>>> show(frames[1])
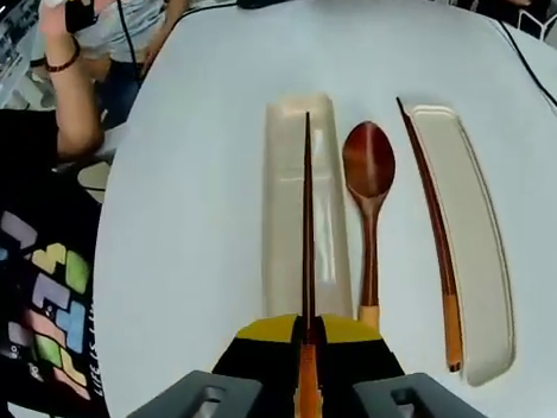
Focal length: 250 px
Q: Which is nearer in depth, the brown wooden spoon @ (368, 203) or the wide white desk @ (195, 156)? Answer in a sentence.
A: The brown wooden spoon is closer.
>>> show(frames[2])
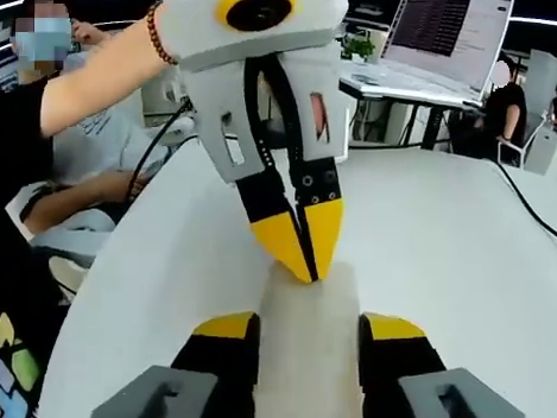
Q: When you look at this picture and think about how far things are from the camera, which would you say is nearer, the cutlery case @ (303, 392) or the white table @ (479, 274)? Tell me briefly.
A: Going with the cutlery case.
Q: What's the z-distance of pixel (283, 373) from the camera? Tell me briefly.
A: Around 12.7 cm.
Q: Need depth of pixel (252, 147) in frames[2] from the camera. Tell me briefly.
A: Close to 11.7 cm.
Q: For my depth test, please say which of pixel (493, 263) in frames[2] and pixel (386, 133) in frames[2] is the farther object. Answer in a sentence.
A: Pixel (386, 133) in frames[2] is further away.
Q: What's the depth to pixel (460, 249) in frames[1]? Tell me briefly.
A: Looks like 14.5 cm.
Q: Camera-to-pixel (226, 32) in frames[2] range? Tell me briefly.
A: Depth: 7.8 cm.
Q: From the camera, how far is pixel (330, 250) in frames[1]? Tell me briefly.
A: Maybe 16.1 cm.
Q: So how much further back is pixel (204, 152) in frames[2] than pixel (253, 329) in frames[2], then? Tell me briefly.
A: Roughly 25.9 cm.
